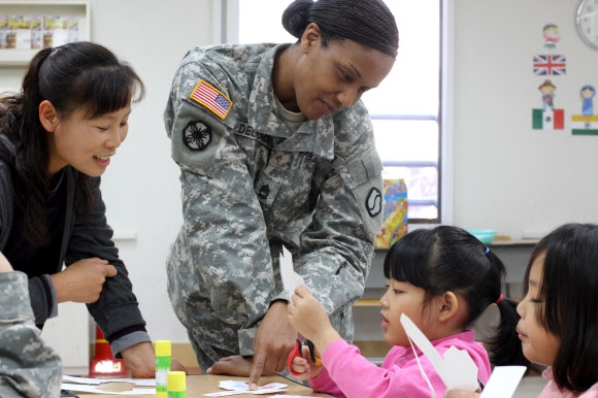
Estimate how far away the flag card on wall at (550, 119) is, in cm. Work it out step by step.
Edge pixels: (531, 119), (564, 119)
Actual size ≈ 16.4 cm
Size in pixels = 564 - 531 = 33 px
Focal length ≈ 1300 px
Distance = focal length · actual size / size in pixels = 1300 · 16.4 / 33 = 646.1 cm
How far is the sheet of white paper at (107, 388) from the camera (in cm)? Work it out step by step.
Edge pixels: (60, 388), (154, 388)
Actual size ≈ 17.3 cm
Size in pixels = 154 - 60 = 94 px
Distance = focal length · actual size / size in pixels = 1300 · 17.3 / 94 = 239.3 cm
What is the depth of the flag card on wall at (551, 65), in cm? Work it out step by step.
Edge pixels: (532, 65), (566, 65)
Actual size ≈ 16.7 cm
Size in pixels = 566 - 532 = 34 px
Distance = focal length · actual size / size in pixels = 1300 · 16.7 / 34 = 638.5 cm
